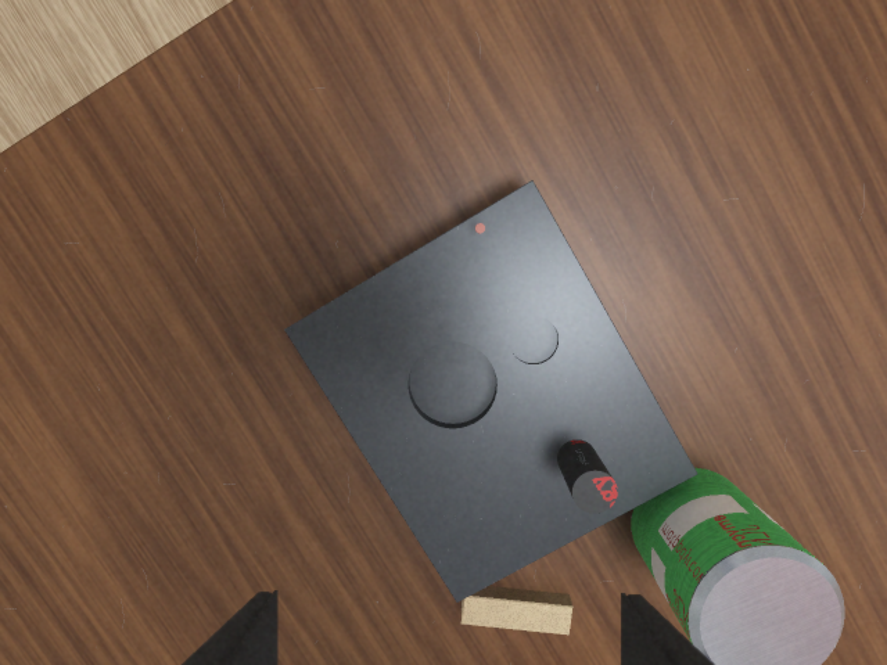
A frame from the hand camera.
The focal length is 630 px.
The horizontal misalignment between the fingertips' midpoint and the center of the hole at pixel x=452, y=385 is 0.5 cm.
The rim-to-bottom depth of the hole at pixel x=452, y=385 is 1.0 cm.
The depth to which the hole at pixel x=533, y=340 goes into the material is 0.4 cm.
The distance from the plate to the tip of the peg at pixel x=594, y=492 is 4.8 cm.
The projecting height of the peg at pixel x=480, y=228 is 0.6 cm.
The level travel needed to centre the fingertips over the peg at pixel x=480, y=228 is 9.4 cm.
